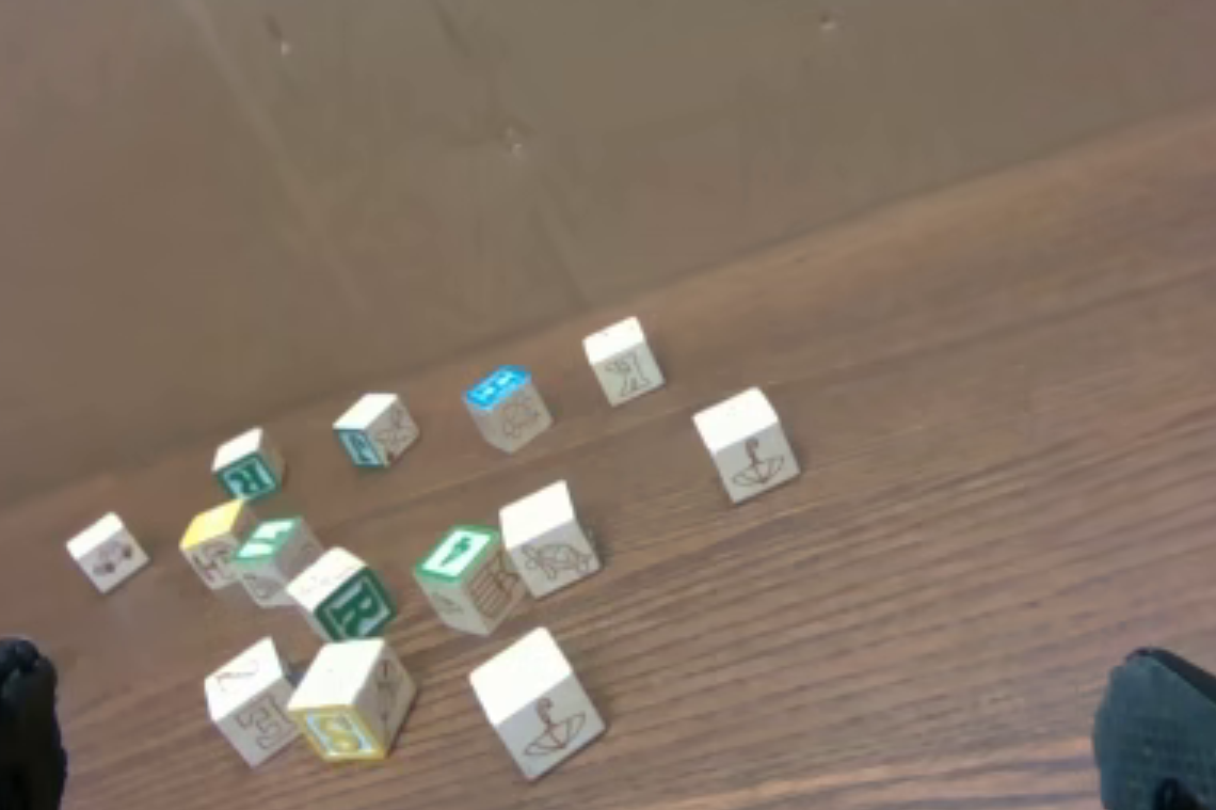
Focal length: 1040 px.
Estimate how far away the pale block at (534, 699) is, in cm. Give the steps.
True span ≈ 3.9 cm
Opposite edges: (503, 651), (568, 753)
Apparent span = sqrt((568 - 503)^2 + (753 - 651)^2) = 121 px
Depth = focal length * true span / apparent span = 1040 * 3.9 / 121 = 33.5 cm
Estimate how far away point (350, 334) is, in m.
0.692
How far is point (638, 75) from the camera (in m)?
0.582
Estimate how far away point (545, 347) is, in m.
0.633
